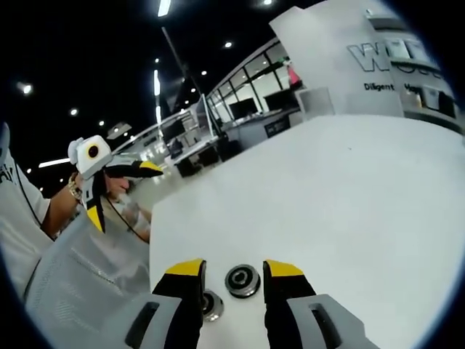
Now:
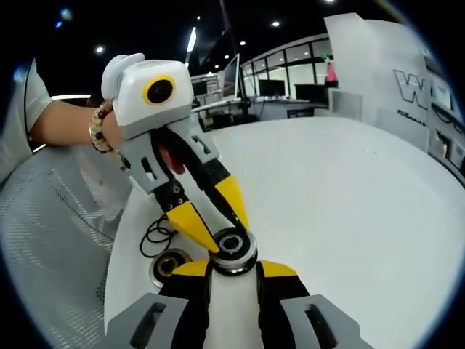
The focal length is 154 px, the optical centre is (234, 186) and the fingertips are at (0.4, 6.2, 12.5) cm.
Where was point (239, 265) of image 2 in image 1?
[249, 289]
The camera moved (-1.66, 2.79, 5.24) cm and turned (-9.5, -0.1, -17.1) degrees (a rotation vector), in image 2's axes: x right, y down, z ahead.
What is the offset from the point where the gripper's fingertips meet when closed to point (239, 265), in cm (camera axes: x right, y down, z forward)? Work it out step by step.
Match in image 1: (249, 289)
Lens distortion: too large to triangulate
Depth ≈ 10.9 cm
Right of the camera ≈ 0.4 cm
Down from the camera ≈ 6.2 cm
Offset = (right, down, depth) − fingertips = (0.4, 6.2, 10.9) − (0.4, 6.2, 12.5) = (0.0, 0.0, -1.6) cm
Between the fingers? yes
